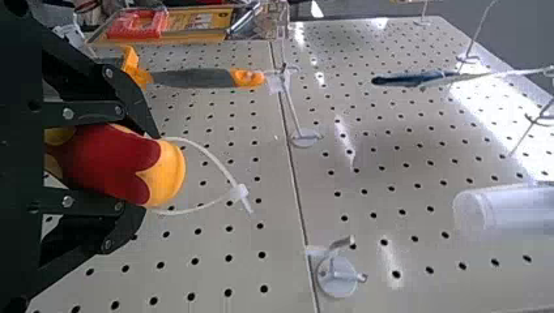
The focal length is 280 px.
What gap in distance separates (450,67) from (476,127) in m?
0.16

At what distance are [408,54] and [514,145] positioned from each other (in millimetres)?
247

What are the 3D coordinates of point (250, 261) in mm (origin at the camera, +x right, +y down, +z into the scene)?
(-27, 92, 244)

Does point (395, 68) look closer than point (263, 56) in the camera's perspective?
Yes

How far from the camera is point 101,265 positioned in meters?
0.24

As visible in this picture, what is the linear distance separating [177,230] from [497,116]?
42.0cm

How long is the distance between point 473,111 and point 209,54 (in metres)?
0.43

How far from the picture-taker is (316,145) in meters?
0.34

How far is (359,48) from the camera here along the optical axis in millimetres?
524

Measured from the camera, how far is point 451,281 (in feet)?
0.75

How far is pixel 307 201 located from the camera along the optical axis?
0.29 m

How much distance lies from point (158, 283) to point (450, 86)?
45.9 cm

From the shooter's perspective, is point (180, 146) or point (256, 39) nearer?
point (180, 146)

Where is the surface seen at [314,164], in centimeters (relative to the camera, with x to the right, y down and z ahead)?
(3.7, 1.1, 32.2)

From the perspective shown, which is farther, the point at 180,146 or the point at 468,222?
the point at 180,146

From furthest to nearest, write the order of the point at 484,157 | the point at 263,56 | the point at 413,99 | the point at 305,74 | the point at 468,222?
1. the point at 263,56
2. the point at 305,74
3. the point at 413,99
4. the point at 484,157
5. the point at 468,222

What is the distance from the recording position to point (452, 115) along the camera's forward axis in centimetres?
37.9

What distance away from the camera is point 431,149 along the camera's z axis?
1.100ft

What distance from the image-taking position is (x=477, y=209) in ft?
0.55

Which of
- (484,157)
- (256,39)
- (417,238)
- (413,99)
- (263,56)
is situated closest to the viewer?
(417,238)

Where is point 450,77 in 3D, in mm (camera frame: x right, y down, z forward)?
(174, -81, 291)

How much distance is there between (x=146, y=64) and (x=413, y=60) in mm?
462

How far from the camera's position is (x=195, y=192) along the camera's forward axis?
295 mm
